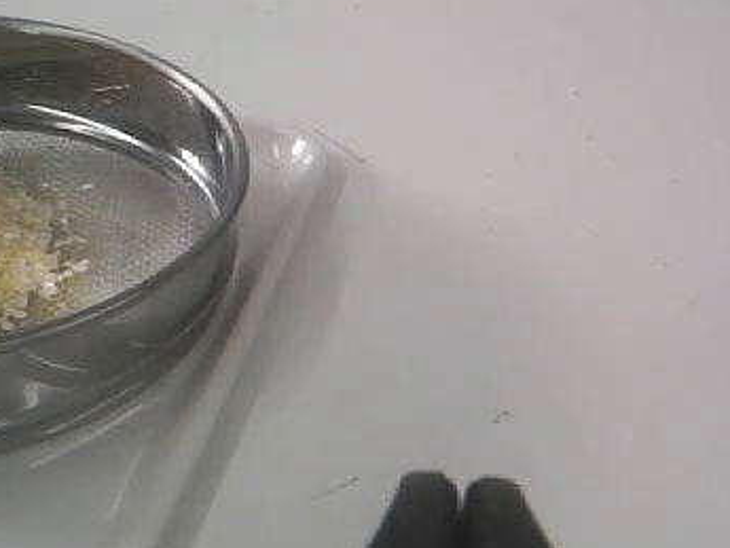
In this picture, how far from the camera is the surface at column 185, row 66 (millimeters)?

543 millimeters

Can you tell how far the surface at column 420, row 206 is from the camera (millimeters)?

449 millimeters

Which is closer to where the photo was taken from, the surface at column 483, row 28 or the surface at column 644, row 396?

the surface at column 644, row 396

